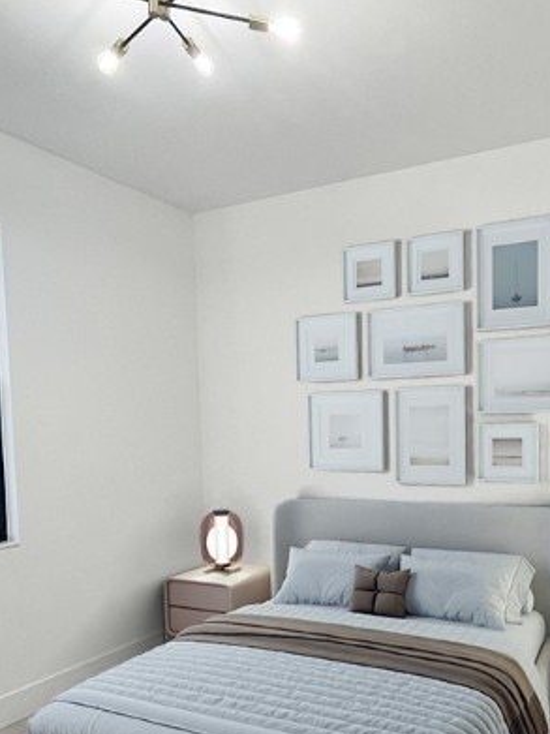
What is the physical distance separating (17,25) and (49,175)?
116 centimetres

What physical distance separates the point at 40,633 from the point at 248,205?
9.12 ft

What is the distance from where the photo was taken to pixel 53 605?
3493mm

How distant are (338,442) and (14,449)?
68.0 inches

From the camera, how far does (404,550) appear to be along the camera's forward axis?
11.4ft

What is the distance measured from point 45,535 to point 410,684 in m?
2.12

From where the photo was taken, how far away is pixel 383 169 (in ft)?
13.0

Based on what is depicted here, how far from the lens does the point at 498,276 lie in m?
3.57

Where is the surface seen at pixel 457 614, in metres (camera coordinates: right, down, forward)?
(0.81, 1.11, 2.83)

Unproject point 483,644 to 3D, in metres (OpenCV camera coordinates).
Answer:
(0.83, 1.11, 2.49)

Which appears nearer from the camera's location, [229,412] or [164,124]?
[164,124]

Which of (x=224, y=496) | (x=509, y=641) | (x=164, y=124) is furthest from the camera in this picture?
(x=224, y=496)

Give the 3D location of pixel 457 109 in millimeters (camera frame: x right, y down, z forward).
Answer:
(830, -1110, 3269)

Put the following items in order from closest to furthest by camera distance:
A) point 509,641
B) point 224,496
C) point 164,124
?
point 509,641
point 164,124
point 224,496

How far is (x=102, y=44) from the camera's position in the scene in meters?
2.82

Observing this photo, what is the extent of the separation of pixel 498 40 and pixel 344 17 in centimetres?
59

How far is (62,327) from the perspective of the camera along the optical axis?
12.4 feet

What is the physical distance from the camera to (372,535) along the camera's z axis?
373cm

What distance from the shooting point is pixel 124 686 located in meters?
2.32

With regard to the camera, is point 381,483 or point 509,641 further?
point 381,483

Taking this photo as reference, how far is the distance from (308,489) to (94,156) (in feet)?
6.89

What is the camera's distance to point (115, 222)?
13.7 ft

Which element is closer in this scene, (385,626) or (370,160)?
(385,626)
